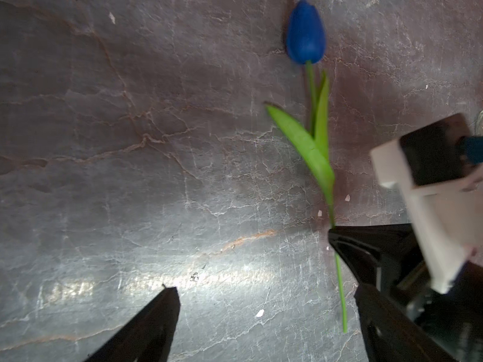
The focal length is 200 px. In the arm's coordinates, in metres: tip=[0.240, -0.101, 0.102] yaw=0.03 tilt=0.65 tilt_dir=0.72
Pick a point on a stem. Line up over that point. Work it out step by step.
Stem: pixel (307, 63)
Spot straight below the gripper: (213, 236)
Offset right in the picture: about 0.091 m
Offset up in the picture: about 0.148 m
Picture right, in the arm's axes = (cos(yaw), sin(yaw)) = (cos(0.03), sin(0.03)) = (1.000, 0.030)
Picture up, in the arm's axes = (-sin(yaw), cos(yaw)) = (-0.030, 1.000)
Move = offset right * picture right + offset up * picture up = 0.091 * (1.000, 0.030) + 0.148 * (-0.030, 1.000) = (0.087, 0.151) m
Goal = tip + move = (0.240, -0.101) + (0.087, 0.151) = (0.327, 0.050) m
Distance to move = sqrt(0.087^2 + 0.151^2) = 0.174 m
Lined up already (within 0.02 m)? 0.174 >= 0.02, so no
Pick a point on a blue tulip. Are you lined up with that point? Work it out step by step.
Blue tulip: pixel (305, 33)
Spot straight below the gripper: (213, 236)
Offset right in the picture: about 0.077 m
Offset up in the picture: about 0.164 m
Picture right, in the arm's axes = (cos(yaw), sin(yaw)) = (cos(0.03), sin(0.03)) = (1.000, 0.030)
Picture up, in the arm's axes = (-sin(yaw), cos(yaw)) = (-0.030, 1.000)
Move = offset right * picture right + offset up * picture up = 0.077 * (1.000, 0.030) + 0.164 * (-0.030, 1.000) = (0.072, 0.166) m
Goal = tip + move = (0.240, -0.101) + (0.072, 0.166) = (0.312, 0.065) m
Distance to move = sqrt(0.072^2 + 0.166^2) = 0.181 m
Lined up (within 0.02 m)? 0.181 >= 0.02, so no
